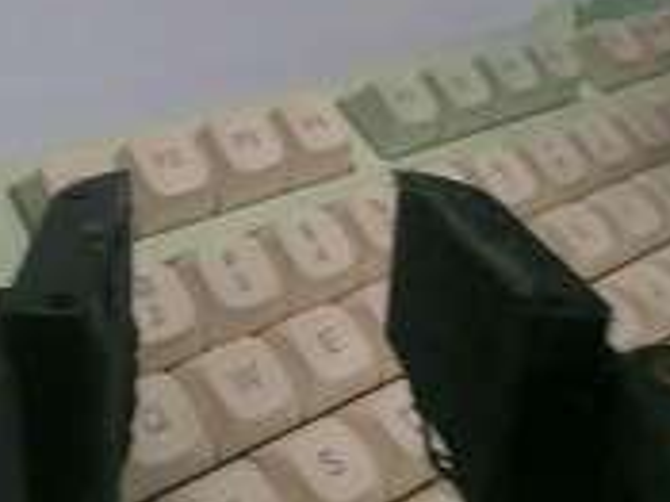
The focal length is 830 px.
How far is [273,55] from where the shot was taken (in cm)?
26.5

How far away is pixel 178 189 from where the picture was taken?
0.157 metres

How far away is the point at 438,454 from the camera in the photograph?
0.149 meters

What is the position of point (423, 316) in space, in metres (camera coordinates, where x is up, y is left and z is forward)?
(-0.007, -0.010, 0.099)

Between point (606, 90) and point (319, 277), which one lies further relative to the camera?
point (606, 90)

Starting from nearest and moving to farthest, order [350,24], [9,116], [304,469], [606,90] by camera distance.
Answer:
1. [304,469]
2. [9,116]
3. [606,90]
4. [350,24]

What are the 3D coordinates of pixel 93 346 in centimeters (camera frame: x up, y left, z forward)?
(-0.9, 2.2, 7.3)

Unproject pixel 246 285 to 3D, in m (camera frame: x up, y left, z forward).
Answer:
(-0.006, 0.016, 0.151)

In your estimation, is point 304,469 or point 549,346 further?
point 304,469

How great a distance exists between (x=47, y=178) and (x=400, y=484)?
3.20 inches

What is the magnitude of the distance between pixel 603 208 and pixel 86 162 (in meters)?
0.122

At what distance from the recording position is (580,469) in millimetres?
83

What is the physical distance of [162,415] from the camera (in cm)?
13.1

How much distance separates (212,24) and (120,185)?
0.589 ft

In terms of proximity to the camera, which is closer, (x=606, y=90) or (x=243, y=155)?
(x=243, y=155)

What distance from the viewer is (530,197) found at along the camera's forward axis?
199 millimetres

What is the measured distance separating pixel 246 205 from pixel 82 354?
103 millimetres

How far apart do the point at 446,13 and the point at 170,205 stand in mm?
192

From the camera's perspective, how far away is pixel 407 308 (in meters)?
0.103

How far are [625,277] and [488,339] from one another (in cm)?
12.2

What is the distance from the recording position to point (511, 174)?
200mm

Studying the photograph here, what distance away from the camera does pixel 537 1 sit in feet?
1.134

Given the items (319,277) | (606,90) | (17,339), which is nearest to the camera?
(17,339)
